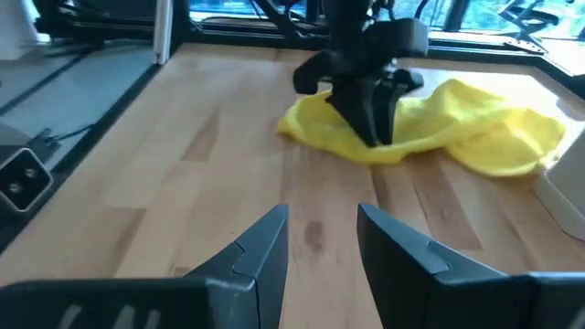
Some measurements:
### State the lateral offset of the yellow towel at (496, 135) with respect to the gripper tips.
233 millimeters to the right

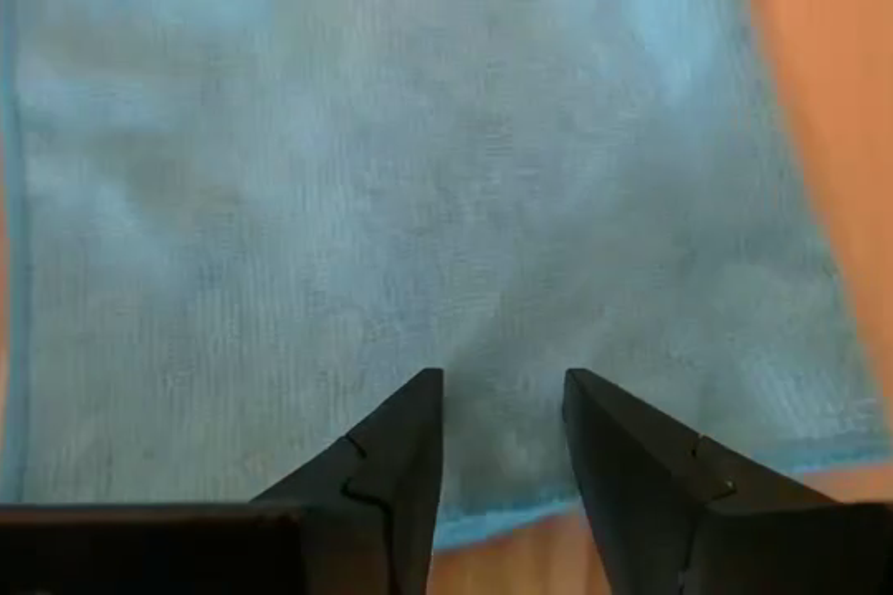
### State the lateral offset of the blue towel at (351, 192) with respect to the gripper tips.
35 millimeters to the left

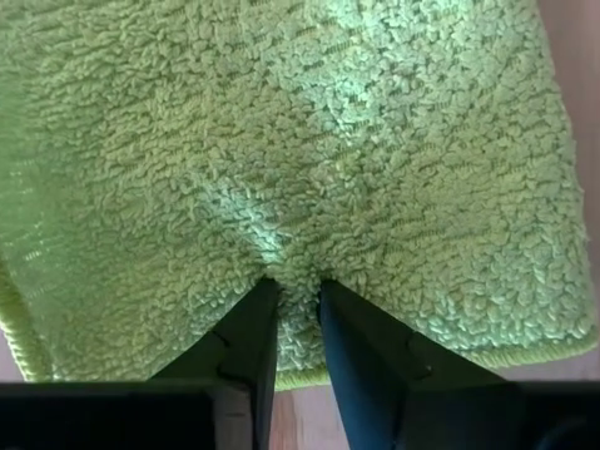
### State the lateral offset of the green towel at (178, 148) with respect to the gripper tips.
31 millimeters to the left

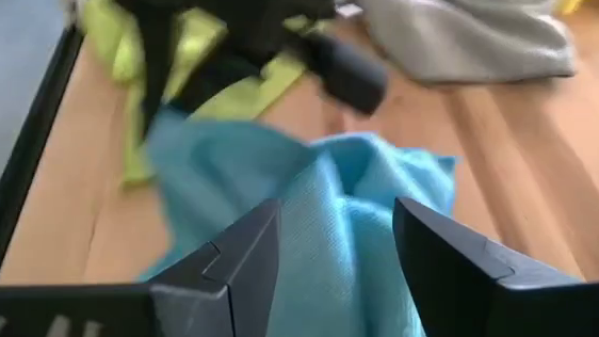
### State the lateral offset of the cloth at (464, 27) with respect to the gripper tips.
131 millimeters to the right

